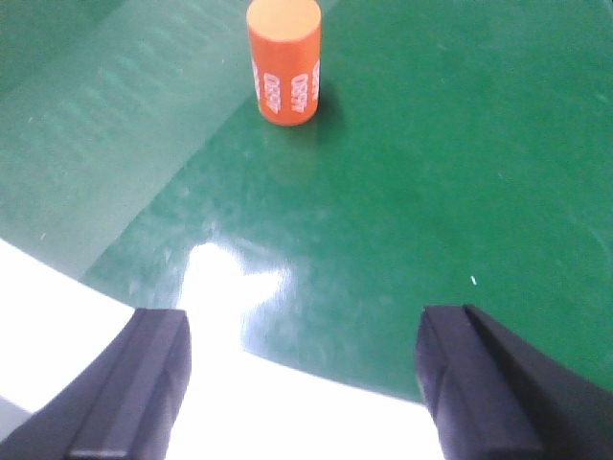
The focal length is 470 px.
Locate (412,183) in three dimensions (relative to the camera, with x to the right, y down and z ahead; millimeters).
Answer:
(70, -19, 311)

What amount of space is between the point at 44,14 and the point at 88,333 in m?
0.292

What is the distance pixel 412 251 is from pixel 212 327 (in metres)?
0.125

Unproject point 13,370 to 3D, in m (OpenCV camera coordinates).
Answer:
(-0.131, 0.071, 0.213)

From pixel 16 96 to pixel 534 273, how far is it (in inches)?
14.47

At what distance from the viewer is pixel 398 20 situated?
0.387 m

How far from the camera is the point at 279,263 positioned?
281 mm

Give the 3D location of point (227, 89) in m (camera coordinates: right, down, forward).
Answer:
(-0.057, -0.090, 0.347)

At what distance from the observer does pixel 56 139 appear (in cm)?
32.3

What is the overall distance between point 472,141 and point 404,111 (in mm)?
51

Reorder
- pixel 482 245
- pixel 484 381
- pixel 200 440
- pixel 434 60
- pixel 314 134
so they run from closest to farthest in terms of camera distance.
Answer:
pixel 484 381, pixel 200 440, pixel 482 245, pixel 314 134, pixel 434 60

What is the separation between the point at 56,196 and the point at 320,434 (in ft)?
0.702

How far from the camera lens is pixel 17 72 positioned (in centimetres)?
35.4

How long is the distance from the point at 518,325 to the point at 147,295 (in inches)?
8.22

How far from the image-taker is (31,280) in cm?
23.4

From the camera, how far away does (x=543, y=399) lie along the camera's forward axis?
0.072 meters

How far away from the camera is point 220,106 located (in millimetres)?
340

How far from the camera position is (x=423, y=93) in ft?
1.149

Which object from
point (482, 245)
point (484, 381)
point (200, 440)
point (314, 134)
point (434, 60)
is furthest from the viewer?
point (434, 60)

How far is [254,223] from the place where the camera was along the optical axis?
0.963 feet

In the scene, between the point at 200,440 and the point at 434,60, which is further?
the point at 434,60

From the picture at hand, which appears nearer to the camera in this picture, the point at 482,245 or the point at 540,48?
the point at 482,245
